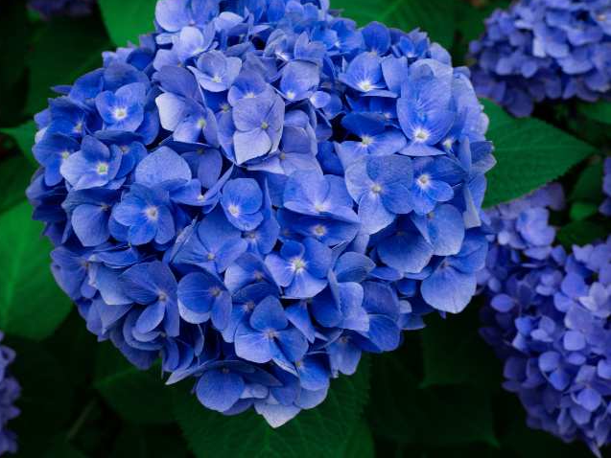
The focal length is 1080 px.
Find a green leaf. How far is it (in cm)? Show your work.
Pixel: (285, 438)
Edges: (185, 436), (360, 413)
Size in pixels = √((360 − 185)² + (436 − 413)²) = 177 px
Physical size ≈ 7.0 cm
Depth = focal length × physical size ÷ size in pixels = 1080 × 7.0 ÷ 177 = 42.7 cm
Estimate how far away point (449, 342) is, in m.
0.513
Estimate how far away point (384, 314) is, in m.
0.382
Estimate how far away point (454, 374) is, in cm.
50.6
